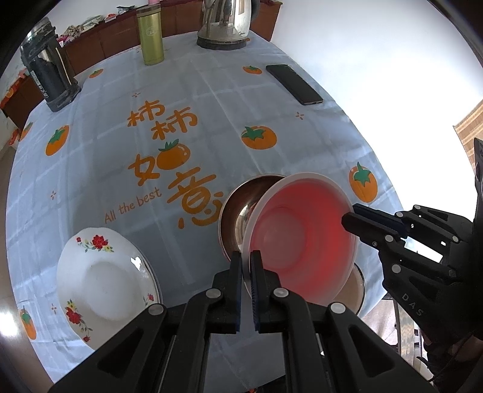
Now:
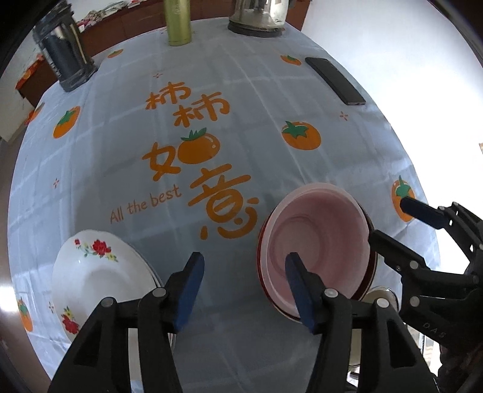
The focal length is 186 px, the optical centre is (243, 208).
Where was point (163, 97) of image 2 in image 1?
[142, 114]
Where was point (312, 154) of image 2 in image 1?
[269, 152]
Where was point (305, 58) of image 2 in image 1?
[266, 66]
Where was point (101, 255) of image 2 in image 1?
[99, 249]
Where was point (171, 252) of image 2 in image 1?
[156, 241]
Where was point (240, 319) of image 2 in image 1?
hidden
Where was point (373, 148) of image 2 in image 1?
[328, 141]
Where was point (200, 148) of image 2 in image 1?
[175, 156]
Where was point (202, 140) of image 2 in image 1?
[175, 150]
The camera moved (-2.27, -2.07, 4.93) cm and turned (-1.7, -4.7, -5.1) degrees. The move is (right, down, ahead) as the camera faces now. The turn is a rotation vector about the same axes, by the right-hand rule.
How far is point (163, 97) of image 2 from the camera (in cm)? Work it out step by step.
Same point in image 1: (142, 114)
Lens distortion: too large to triangulate
Depth ~ 24.9 cm
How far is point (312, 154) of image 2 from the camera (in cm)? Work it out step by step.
Same point in image 1: (269, 152)
Lens distortion: too large to triangulate
Depth ~ 24.1 cm
